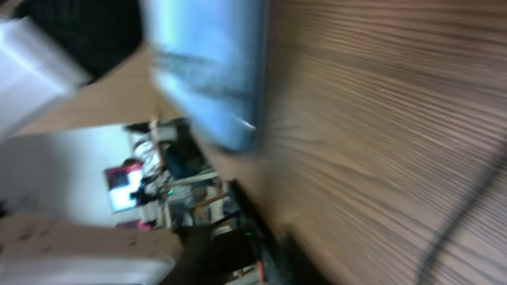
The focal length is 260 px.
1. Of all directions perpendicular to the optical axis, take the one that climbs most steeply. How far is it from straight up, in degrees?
about 25°
